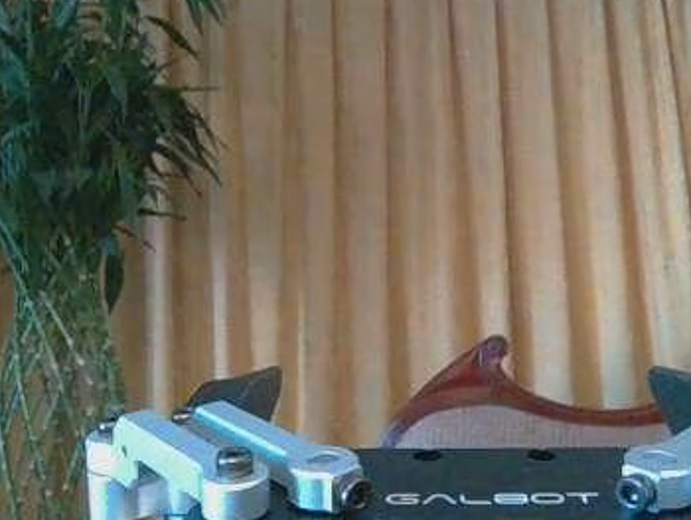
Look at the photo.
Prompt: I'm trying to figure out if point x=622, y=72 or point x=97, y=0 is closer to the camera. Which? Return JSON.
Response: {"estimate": "point x=97, y=0"}

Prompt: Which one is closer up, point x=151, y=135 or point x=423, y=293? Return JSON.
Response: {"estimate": "point x=151, y=135"}

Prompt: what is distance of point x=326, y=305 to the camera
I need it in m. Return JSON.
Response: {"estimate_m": 2.48}

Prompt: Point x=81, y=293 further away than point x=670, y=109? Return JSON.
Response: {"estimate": false}

